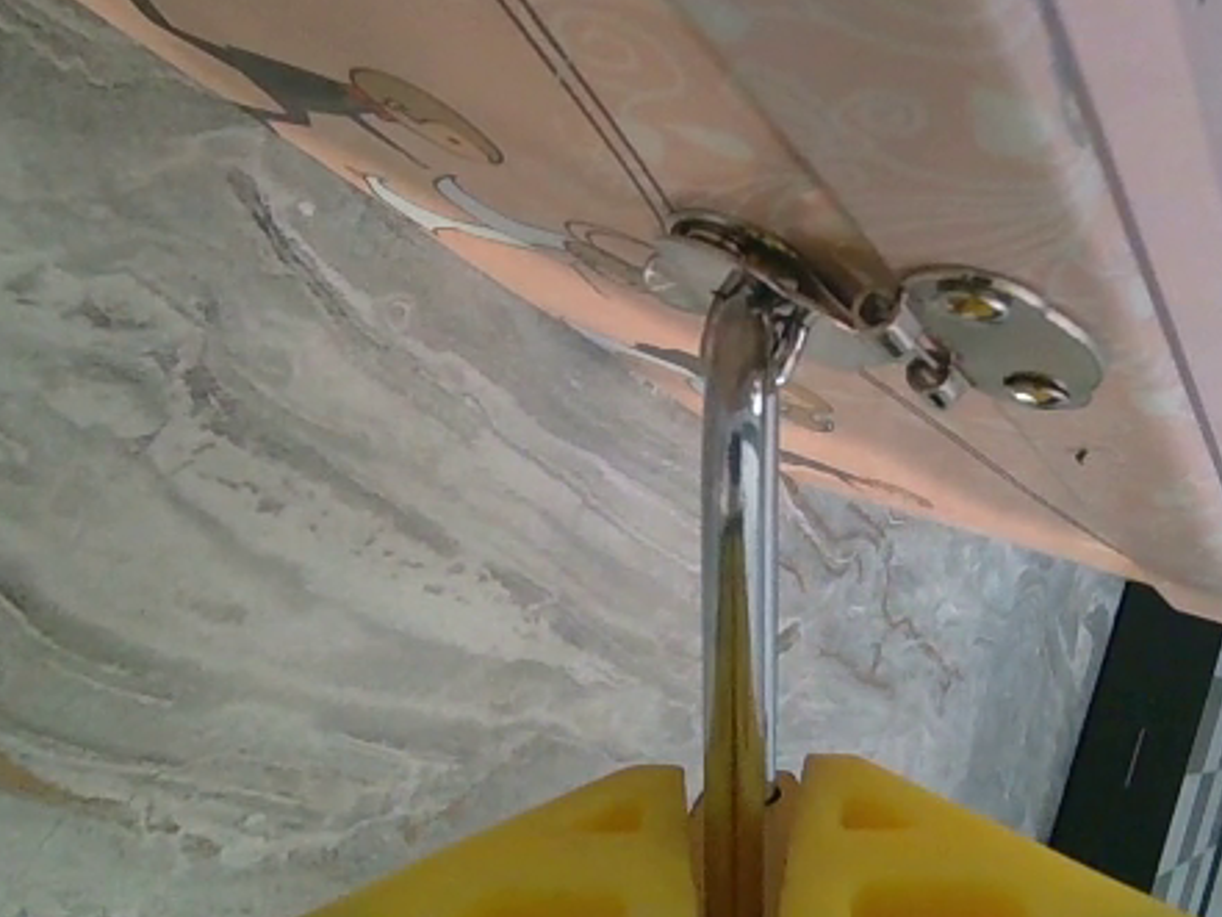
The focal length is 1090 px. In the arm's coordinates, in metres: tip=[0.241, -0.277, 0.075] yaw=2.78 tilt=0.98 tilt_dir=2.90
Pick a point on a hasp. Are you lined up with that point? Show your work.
Hasp: pixel (771, 272)
Where the gripper would land if lowered straight down: (303, 623)
Gap right in the image: about 0.001 m
Gap up in the image: about 0.048 m
Image right, in the arm's axes = (cos(yaw), sin(yaw)) = (cos(2.78), sin(2.78)) = (-0.935, 0.354)
Image up, in the arm's axes = (-sin(yaw), cos(yaw)) = (-0.354, -0.935)
Move = gap right * image right + gap up * image up = 0.001 * (-0.935, 0.354) + 0.048 * (-0.354, -0.935) = (-0.018, -0.045) m
New position = tip + move = (0.241, -0.277) + (-0.018, -0.045) = (0.223, -0.322) m
Distance to move = sqrt((-0.018)^2 + (-0.045)^2) = 0.048 m
Lined up (within 0.02 m)? 0.048 >= 0.02, so no
